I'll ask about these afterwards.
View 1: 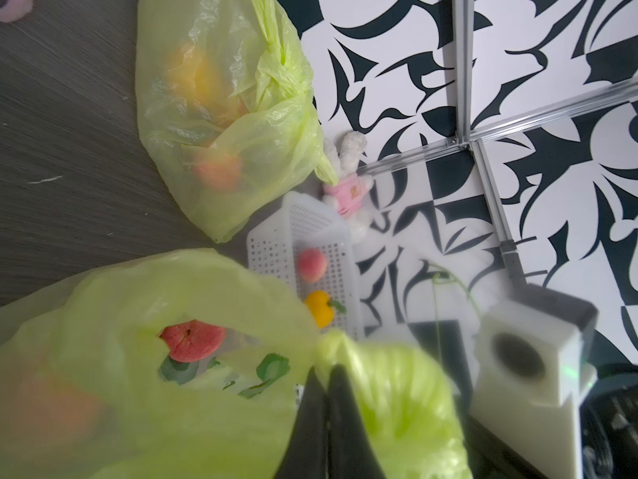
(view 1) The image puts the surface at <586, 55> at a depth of 0.567m.
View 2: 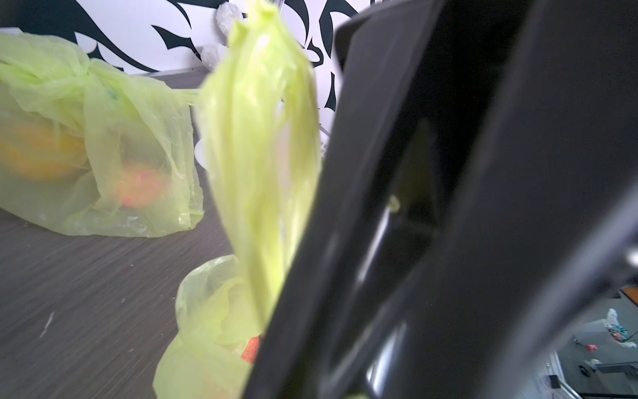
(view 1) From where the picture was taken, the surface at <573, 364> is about 0.104m away.
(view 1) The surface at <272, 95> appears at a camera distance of 0.291m.
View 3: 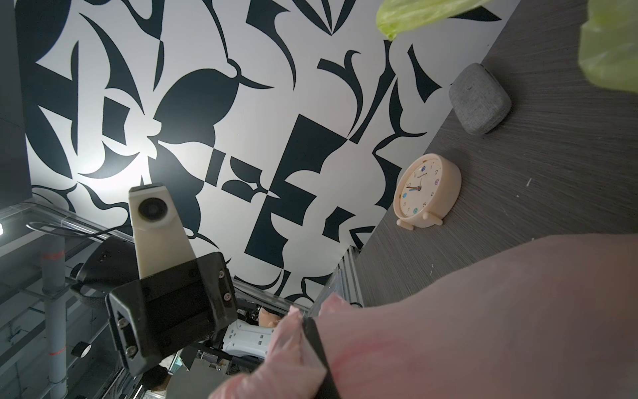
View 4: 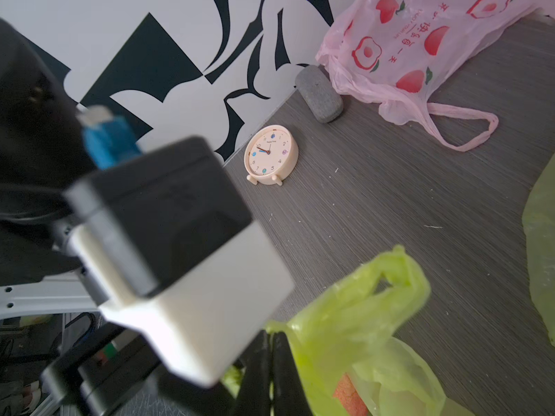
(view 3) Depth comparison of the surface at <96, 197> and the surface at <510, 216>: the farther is the surface at <96, 197>.
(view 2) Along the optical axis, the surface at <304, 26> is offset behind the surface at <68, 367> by 0.471m.
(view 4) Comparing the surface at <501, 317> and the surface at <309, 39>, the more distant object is the surface at <309, 39>.
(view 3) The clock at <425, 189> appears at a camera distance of 0.393m.
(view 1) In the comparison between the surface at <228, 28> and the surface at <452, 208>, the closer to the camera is the surface at <228, 28>.
